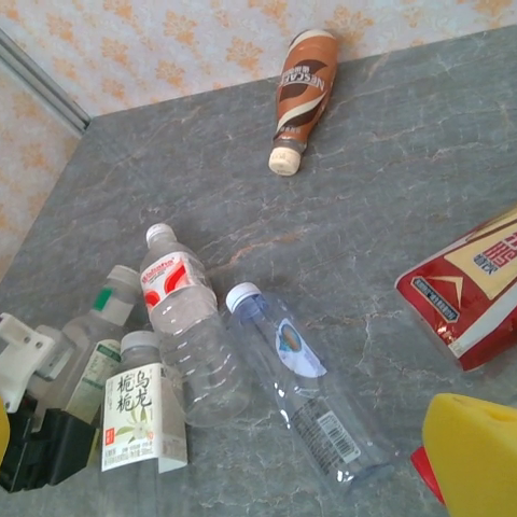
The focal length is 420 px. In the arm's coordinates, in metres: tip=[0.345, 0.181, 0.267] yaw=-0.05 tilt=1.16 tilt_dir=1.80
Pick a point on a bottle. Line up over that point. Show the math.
Bottle: pixel (213, 395)
Where the gripper would land: (422, 505)
Error right in the picture ≈ -0.145 m
Error up in the picture ≈ 0.089 m
Picture right, in the arm's axes = (cos(yaw), sin(yaw)) = (cos(-0.05), sin(-0.05)) = (0.999, -0.050)
Picture up, in the arm's axes = (-sin(yaw), cos(yaw)) = (0.050, 0.999)
Move = error right × picture right + error up × picture up = -0.145 × (0.999, -0.050) + 0.089 × (0.050, 0.999) = (-0.140, 0.096) m
New position = tip + move = (0.345, 0.181) + (-0.140, 0.096) = (0.205, 0.277) m
Distance to move = √((-0.140)² + 0.096²) = 0.170 m
Lined up before moving (within 0.02 m)? 0.170 ≥ 0.02, so no
